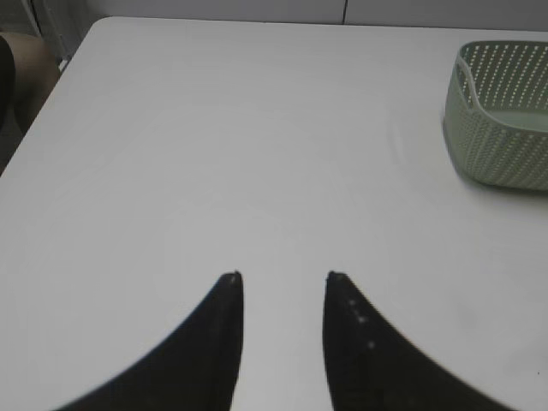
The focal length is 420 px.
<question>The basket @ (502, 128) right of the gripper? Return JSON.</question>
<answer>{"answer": true}</answer>
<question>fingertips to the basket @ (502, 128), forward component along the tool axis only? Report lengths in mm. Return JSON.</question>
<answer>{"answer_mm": 292}</answer>
